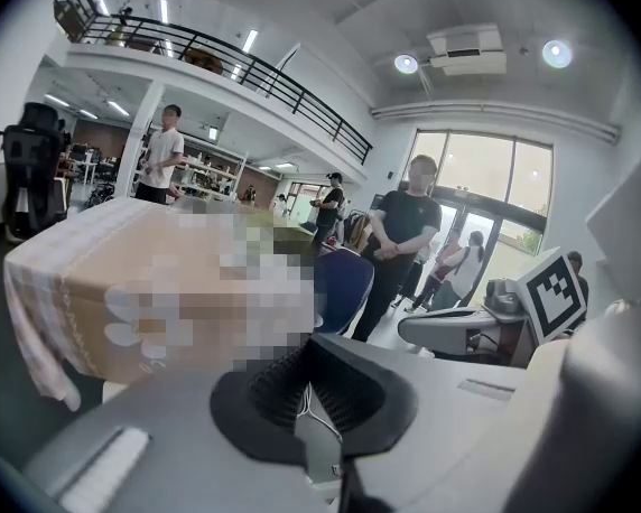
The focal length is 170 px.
How far does the camera sit from the spot at (428, 329)?
About 0.5 ft.
I want to know how far the spot at (324, 306) is from the camera.
About 3.0 ft.
Depth estimate for the spot at (242, 120), please.
About 8.7 ft.
Find the distance between the spot at (277, 138) and the camera.
About 10.6 ft.
Judge whether the spot at (410, 290) lies more than 5 ft away from the camera.
Yes.
Compute the depth of the spot at (445, 216) in camera coordinates.
About 10.7 ft.
